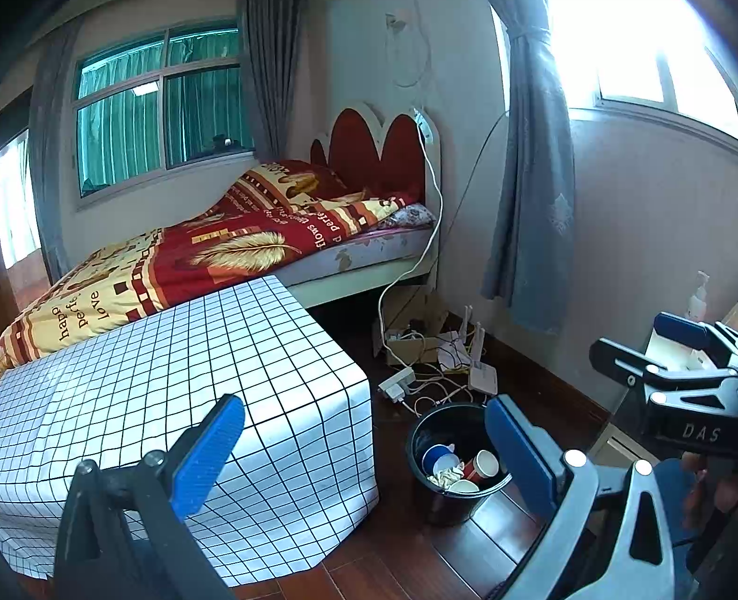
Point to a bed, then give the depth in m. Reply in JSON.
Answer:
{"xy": [230, 248], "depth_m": 0.802}

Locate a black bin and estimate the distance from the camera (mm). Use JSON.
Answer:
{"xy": [440, 508], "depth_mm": 448}

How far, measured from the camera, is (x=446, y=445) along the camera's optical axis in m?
0.610

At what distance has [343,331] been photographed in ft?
4.335

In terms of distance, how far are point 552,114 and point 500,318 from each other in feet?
2.519

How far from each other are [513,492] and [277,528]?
59.4 cm

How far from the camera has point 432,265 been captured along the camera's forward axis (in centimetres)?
125.6

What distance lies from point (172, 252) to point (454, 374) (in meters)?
1.131

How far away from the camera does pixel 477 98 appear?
0.807m

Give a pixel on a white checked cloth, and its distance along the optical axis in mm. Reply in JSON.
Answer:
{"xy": [159, 370], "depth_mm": 428}

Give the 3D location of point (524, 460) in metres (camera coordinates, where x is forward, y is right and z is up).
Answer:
(0.074, 0.052, -0.052)

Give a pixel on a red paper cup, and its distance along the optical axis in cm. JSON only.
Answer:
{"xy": [484, 465], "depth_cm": 50.2}

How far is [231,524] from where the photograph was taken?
0.351 metres

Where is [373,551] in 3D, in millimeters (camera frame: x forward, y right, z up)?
(469, 14, -569)

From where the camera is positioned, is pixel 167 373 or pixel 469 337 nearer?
pixel 167 373

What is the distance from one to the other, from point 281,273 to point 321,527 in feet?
2.369

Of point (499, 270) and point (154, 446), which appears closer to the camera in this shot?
point (154, 446)

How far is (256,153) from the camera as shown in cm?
193.7

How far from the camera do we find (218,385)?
1.301ft

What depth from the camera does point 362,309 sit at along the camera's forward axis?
4.798 ft

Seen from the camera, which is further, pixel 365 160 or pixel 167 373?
pixel 365 160

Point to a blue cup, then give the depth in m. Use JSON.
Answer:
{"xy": [436, 454], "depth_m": 0.582}
